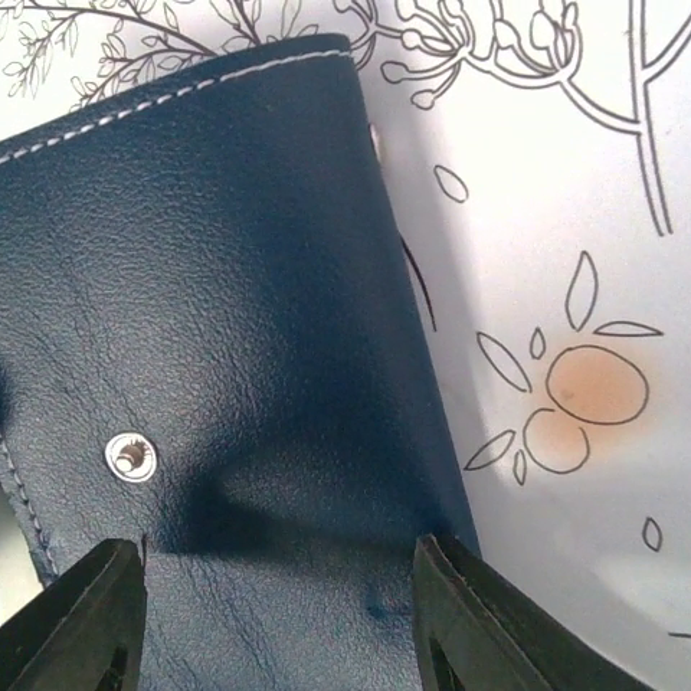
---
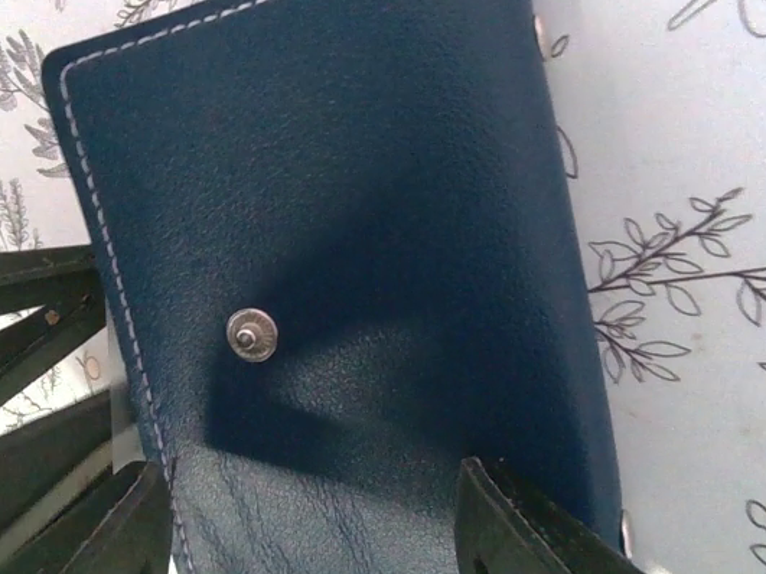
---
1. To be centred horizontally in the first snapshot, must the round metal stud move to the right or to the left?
right
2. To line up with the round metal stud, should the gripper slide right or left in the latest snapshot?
left
